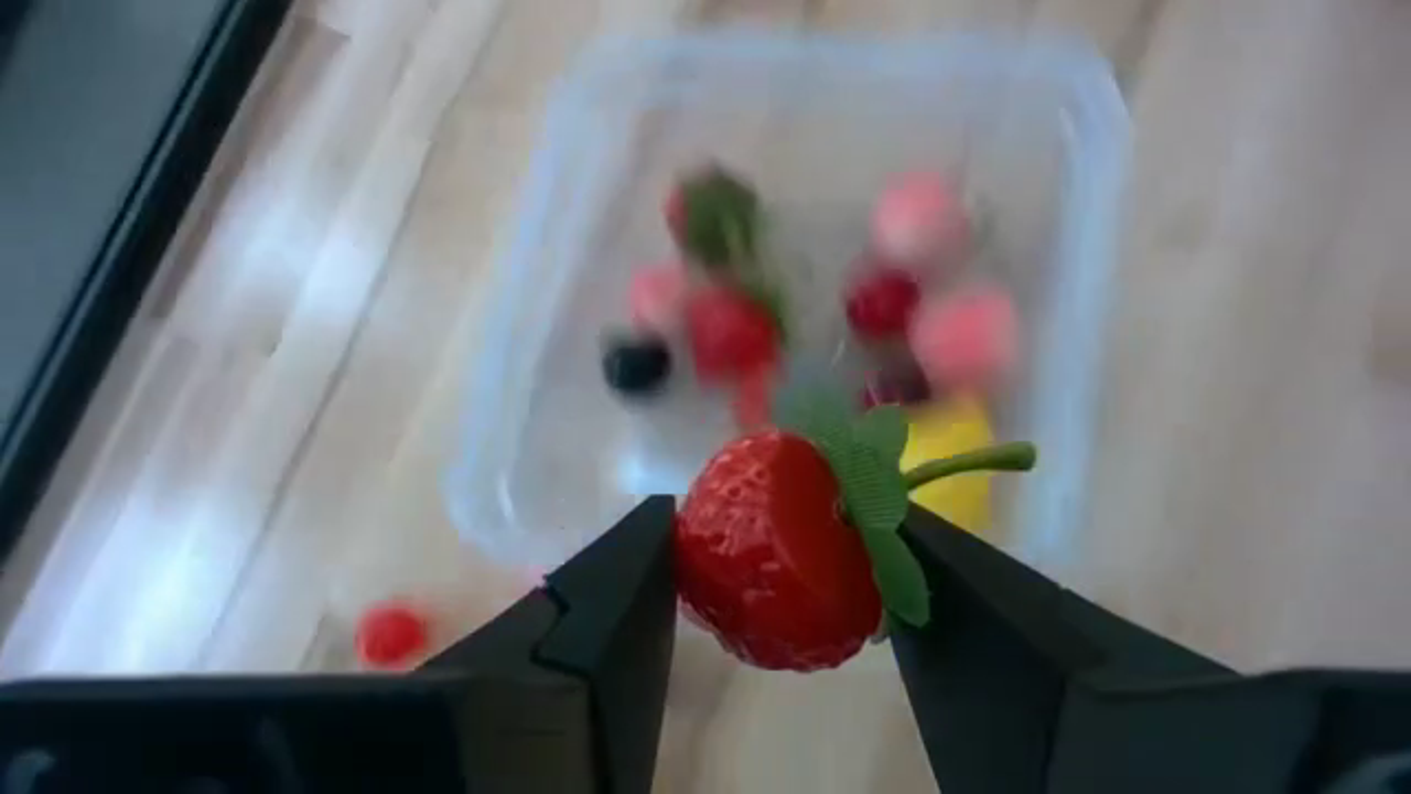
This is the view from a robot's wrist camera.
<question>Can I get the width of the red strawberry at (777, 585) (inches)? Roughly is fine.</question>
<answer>1 inch</answer>
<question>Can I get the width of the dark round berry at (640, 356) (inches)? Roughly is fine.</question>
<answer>1 inch</answer>
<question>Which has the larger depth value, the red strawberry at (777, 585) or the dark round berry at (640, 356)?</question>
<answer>The dark round berry</answer>
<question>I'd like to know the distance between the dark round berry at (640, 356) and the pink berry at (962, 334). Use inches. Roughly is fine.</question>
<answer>4 inches</answer>
